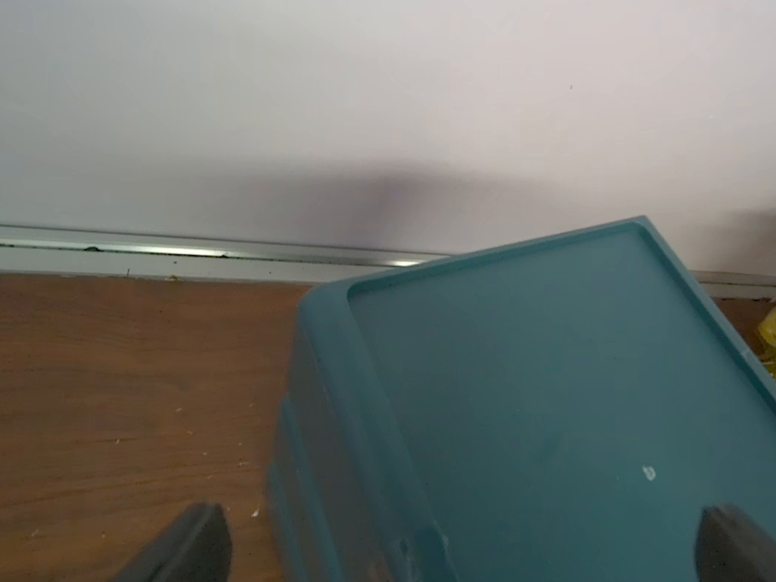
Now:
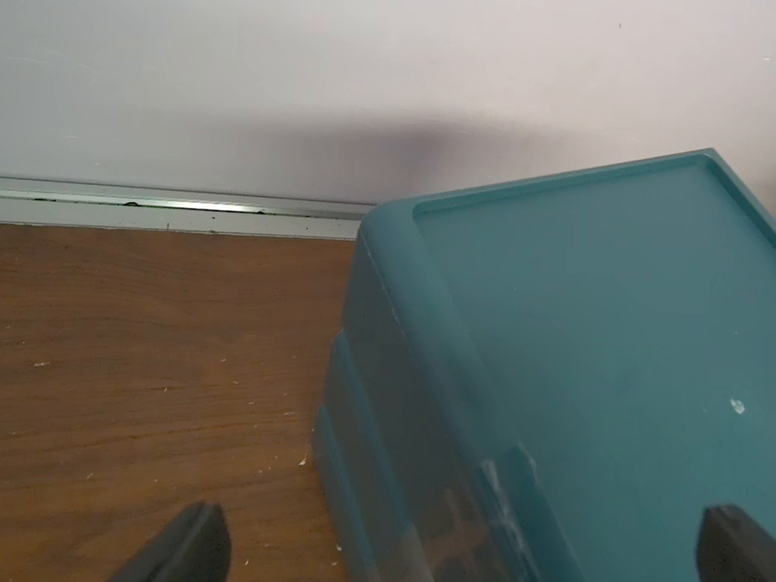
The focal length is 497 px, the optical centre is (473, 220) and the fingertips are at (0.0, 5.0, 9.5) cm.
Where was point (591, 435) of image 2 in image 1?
[504, 509]
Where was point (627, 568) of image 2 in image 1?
out of view
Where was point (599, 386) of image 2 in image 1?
[516, 459]
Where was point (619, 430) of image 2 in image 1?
[531, 502]
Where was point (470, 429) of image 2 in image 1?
[388, 508]
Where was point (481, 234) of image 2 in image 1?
[411, 310]
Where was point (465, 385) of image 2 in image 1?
[388, 467]
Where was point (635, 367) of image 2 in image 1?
[552, 438]
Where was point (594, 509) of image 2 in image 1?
out of view
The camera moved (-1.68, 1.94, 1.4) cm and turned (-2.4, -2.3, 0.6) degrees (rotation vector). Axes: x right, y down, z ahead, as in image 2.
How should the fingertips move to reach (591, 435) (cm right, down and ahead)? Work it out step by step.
In image 1: (504, 509)
Lens distortion: small
With the camera's turn undone = (504, 509) rotated by (2.4, 2.3, -0.6) degrees = (526, 482)
Parallax in x = 526 - 591 = -65 px
Pixels from centre = 526 - 473 = 53 px
Depth = (focal length × move right - pixels from centre × move ahead) / parallax = (497 × (-1.68) - 53 × 1.4) / (-65) = (-834.96 - 74.2) / (-65) = -909.16 / (-65) = 14.0 cm
Right of the camera ≈ 3.3 cm
Down from the camera ≈ 5.7 cm
From the fingertips = (right, down, depth) - fingertips = (3.3, 5.7, 14.0) - (0.0, 5.0, 9.5) = (3.3, 0.7, 4.5) cm
Between the fingers? no
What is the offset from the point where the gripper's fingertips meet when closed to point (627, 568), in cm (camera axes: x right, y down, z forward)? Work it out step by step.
In image 1: out of view, so can't triangulate
Estimated depth ≈ 12.2 cm
Right of the camera ≈ 3.8 cm
Down from the camera ≈ 8.0 cm
From the fingertips = (right, down, depth) - fingertips = (3.8, 8.0, 12.2) - (0.0, 5.0, 9.5) = (3.8, 3.0, 2.7) cm
Between the fingers? no
